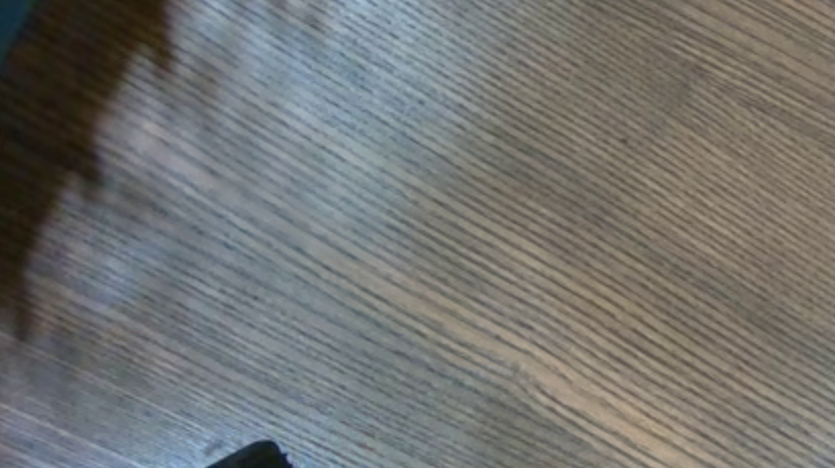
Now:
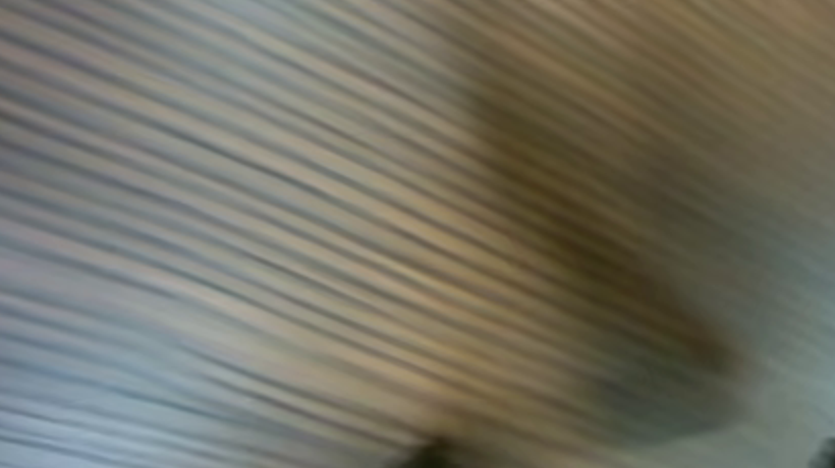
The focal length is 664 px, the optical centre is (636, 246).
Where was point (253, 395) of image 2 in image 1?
[563, 420]
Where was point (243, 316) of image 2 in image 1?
[567, 377]
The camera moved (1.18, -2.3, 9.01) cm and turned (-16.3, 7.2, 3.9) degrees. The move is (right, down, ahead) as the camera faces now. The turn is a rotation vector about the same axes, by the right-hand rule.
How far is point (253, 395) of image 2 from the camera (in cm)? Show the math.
Match in image 1: (563, 420)
Lens distortion: small
Corrected for the turn = (563, 420) rotated by (16.3, -7.2, -3.9) degrees = (486, 236)
Disparity in x = 486 − 253 = 233 px
Pixels from centre = 486 − 636 = -150 px
Depth = (focal length × move right − pixels from centre × move ahead) / disparity = (664 × 1.18 − (-150) × 9.01) / 233 = (783.52 − (-1351.5)) / 233 = 2135.02 / 233 = 9.2 cm
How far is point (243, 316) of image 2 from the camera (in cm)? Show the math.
Match in image 1: (567, 377)
Lens distortion: small
Corrected for the turn = (567, 377) rotated by (16.3, -7.2, -3.9) degrees = (485, 194)
Disparity in x = 485 − 243 = 242 px
Pixels from centre = 485 − 636 = -151 px
Depth = (focal length × move right − pixels from centre × move ahead) / disparity = (664 × 1.18 − (-151) × 9.01) / 242 = (783.52 − (-1360.51)) / 242 = 2144.03 / 242 = 8.9 cm
